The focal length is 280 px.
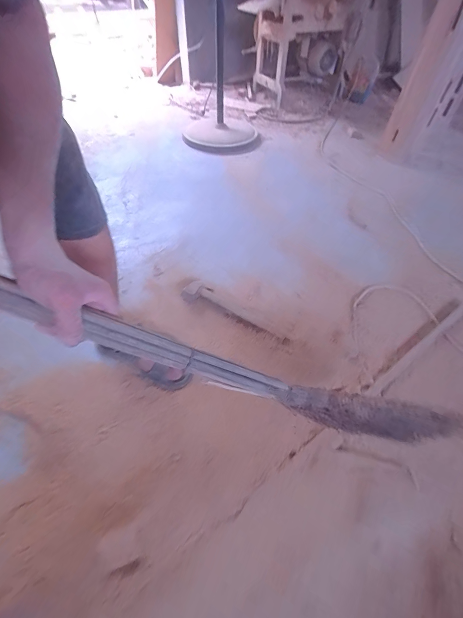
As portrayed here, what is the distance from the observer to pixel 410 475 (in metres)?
0.548

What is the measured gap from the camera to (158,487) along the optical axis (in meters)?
0.510

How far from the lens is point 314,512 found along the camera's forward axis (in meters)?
0.509

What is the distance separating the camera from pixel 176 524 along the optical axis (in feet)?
1.551

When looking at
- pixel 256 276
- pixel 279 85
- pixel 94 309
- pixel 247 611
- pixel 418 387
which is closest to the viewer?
pixel 94 309

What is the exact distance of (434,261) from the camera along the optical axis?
0.993m

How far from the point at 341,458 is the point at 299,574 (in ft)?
0.665

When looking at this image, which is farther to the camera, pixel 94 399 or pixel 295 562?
pixel 94 399

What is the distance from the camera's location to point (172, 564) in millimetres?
441

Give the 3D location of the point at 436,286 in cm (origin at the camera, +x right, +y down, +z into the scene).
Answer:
(68.5, -7.6, 92.5)

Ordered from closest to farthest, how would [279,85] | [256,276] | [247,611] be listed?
1. [247,611]
2. [256,276]
3. [279,85]

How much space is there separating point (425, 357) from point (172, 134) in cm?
177.0

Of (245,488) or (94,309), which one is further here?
(245,488)

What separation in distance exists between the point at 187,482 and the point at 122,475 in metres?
0.124

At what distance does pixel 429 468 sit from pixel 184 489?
0.486m

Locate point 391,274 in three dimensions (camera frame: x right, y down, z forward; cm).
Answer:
(58.2, -12.6, 100.7)

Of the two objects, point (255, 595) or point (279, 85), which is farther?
point (279, 85)

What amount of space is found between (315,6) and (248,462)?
239.2cm

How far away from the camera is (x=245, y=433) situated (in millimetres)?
579

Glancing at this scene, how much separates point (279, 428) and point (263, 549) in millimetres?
196

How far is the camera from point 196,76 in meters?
2.214

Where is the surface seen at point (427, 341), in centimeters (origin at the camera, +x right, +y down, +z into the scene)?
(53.9, 9.0, 76.2)

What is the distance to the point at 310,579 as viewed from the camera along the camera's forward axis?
455mm
